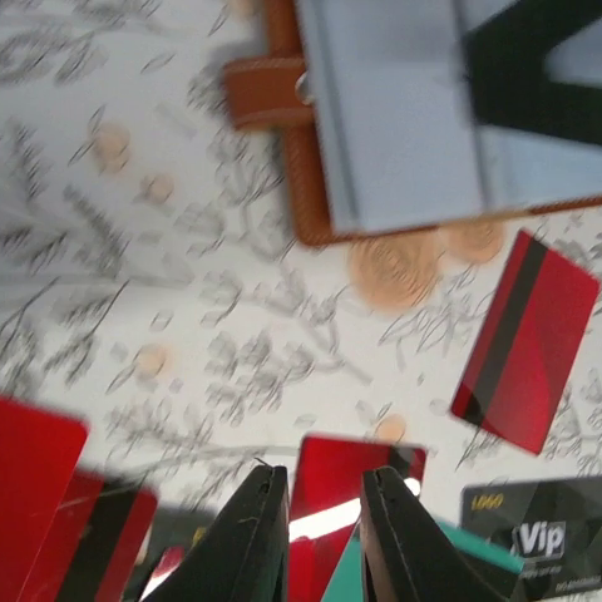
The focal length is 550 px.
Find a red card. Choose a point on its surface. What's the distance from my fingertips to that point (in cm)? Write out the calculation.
Where the fingertips would meet: pixel (327, 496), depth ~ 9.5 cm
Red card: pixel (523, 356), depth ~ 23.2 cm
Forward = object depth - fingertip depth = 23.2 - 9.5 = 13.7 cm
Right of the fingertips ~ 8.7 cm
Down from the fingertips ~ -1.0 cm
Distance = sqrt(forward**2 + right**2 + down**2) = sqrt(13.7**2 + 8.7**2 + (-1.0)**2) = 16.3 cm
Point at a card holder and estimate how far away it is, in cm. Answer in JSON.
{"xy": [269, 103], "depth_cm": 17.3}
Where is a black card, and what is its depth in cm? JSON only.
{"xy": [542, 517], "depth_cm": 23.7}
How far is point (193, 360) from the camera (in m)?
0.178
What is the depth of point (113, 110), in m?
0.168
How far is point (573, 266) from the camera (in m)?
0.243
